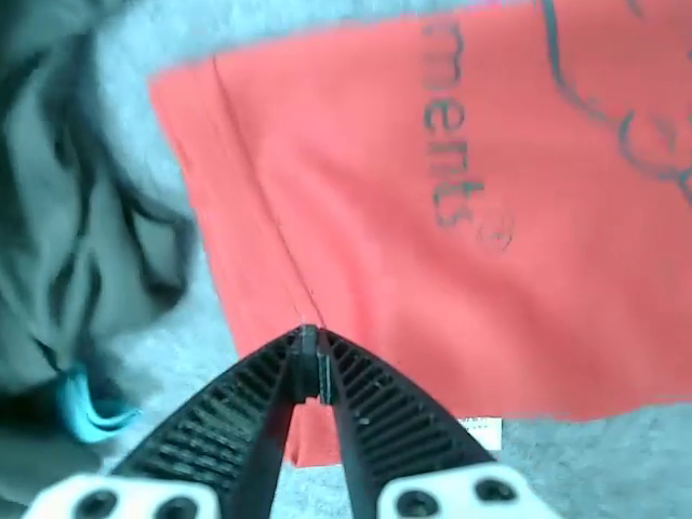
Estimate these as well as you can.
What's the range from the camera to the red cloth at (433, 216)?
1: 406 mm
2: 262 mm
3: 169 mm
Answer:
3
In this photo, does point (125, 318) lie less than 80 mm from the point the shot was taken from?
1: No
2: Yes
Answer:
1
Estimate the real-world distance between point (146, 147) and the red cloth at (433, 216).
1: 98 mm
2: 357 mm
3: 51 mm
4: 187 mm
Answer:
1
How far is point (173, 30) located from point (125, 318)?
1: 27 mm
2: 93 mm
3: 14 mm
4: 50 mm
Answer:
2
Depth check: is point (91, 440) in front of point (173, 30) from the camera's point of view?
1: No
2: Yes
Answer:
1
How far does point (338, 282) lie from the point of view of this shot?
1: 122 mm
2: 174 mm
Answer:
2
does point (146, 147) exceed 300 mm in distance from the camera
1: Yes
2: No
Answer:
2
